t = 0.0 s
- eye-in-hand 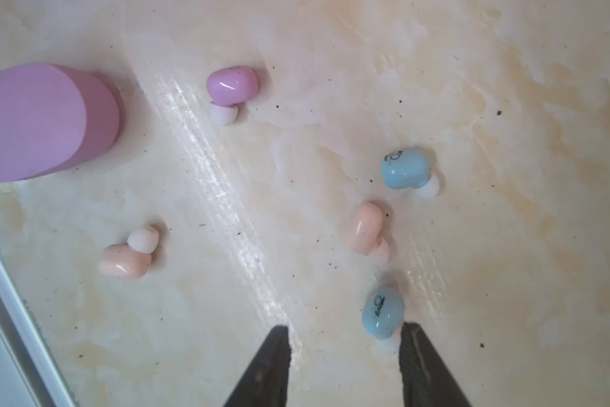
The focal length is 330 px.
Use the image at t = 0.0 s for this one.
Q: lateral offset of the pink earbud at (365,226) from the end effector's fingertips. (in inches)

right 0.4

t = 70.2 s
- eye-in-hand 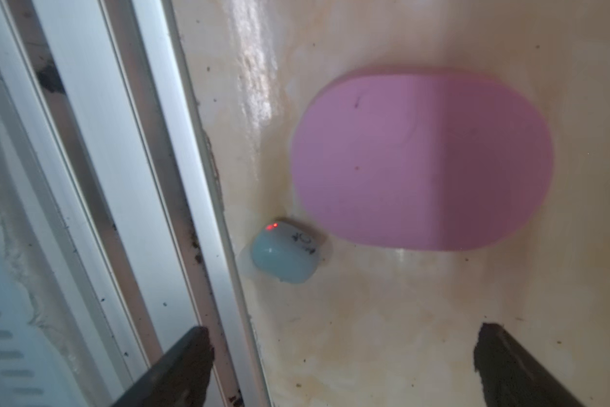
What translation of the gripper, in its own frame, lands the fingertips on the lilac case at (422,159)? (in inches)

right 0.7 / up 2.2 / forward 0.1

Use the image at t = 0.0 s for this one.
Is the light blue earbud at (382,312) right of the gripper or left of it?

right

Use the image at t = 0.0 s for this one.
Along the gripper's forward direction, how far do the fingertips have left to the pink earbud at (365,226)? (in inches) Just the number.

2.3

